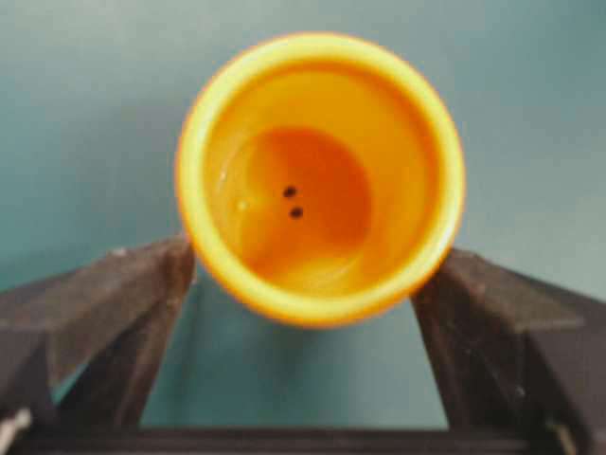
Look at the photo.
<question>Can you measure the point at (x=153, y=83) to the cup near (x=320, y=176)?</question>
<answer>2.3 inches</answer>
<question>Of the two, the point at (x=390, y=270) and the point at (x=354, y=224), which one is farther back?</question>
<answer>The point at (x=354, y=224)</answer>
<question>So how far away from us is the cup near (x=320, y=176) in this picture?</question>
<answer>7.0 inches</answer>
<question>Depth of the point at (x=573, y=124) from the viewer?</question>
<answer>7.9 inches</answer>
